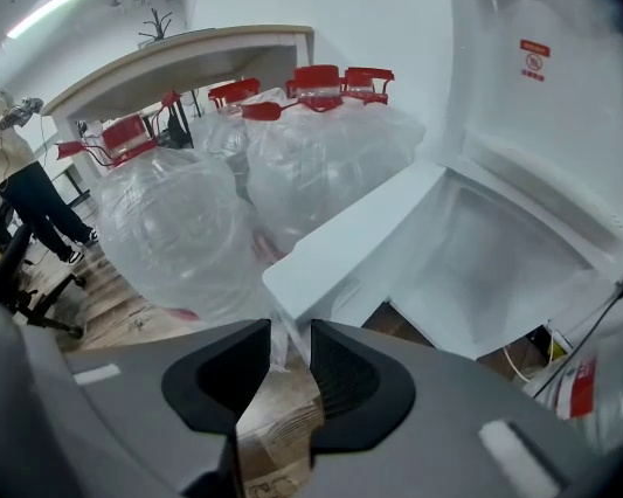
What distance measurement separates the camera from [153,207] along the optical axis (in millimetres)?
160

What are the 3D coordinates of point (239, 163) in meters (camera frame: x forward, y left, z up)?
(0.241, 0.111, 0.133)

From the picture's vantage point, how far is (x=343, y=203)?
221mm

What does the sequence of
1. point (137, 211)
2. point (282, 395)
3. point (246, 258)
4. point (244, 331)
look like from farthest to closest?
point (282, 395)
point (246, 258)
point (137, 211)
point (244, 331)

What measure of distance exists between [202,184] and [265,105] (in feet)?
0.408

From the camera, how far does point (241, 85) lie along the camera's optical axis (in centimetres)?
25.7

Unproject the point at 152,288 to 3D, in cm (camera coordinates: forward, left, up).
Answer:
(18.3, 21.2, -5.7)

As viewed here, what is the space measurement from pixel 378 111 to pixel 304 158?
0.132 meters

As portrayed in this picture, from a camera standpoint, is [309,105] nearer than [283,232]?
Yes

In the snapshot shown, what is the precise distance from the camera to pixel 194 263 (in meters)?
0.197

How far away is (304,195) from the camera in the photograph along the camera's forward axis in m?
0.212

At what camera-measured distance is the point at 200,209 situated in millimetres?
192

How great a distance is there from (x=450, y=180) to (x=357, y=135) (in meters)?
0.152

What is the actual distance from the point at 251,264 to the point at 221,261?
6.3 centimetres

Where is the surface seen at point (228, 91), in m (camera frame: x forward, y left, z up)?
(0.253, 0.160, 0.315)

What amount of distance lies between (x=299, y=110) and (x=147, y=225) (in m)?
0.226

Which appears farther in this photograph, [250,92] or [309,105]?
[250,92]

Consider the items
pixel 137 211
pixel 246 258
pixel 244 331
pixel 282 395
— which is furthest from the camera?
pixel 282 395

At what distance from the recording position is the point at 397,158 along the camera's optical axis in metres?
0.226

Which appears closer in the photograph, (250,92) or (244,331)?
(244,331)

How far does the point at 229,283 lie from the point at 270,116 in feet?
0.760

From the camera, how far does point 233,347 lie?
72mm

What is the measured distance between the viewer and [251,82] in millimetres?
262
